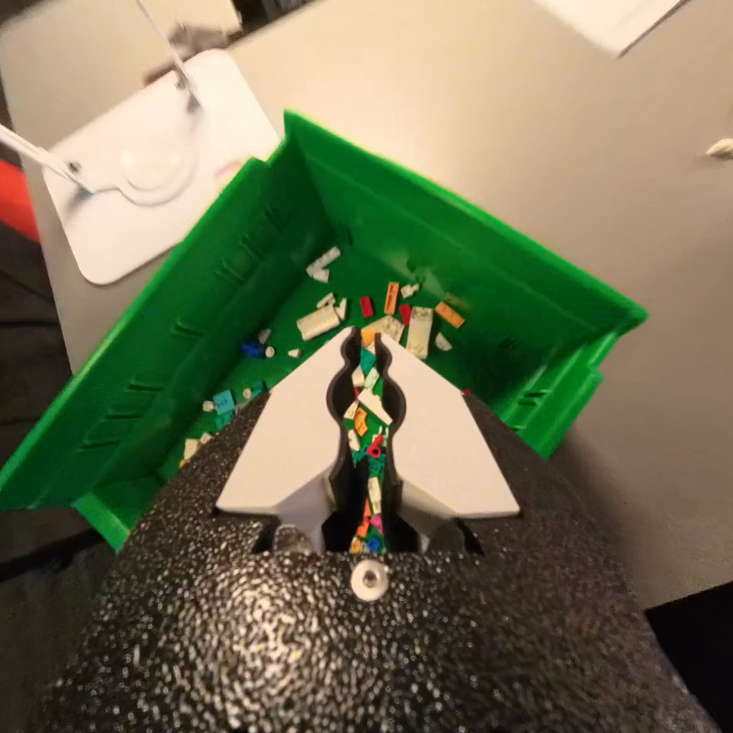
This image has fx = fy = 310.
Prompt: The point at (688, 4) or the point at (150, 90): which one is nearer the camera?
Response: point at (688, 4)

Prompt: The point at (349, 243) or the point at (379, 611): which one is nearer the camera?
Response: point at (379, 611)

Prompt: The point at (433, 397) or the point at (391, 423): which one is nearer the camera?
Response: point at (433, 397)

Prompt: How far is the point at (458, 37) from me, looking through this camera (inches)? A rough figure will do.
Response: 11

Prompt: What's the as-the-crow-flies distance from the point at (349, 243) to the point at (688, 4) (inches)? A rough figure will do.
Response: 13

